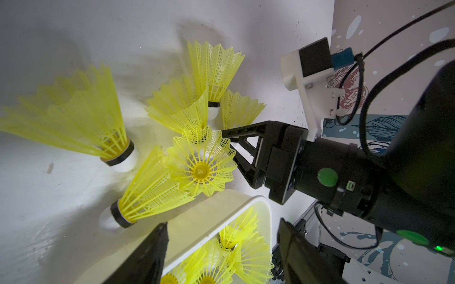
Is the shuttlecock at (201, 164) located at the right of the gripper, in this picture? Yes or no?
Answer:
No.
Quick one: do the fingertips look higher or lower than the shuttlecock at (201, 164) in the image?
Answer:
Lower.
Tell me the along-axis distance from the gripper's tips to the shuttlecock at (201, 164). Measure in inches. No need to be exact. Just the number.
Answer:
4
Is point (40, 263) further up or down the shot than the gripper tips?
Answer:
Down.
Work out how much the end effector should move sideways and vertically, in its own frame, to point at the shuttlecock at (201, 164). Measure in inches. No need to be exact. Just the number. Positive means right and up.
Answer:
[-1, -1]
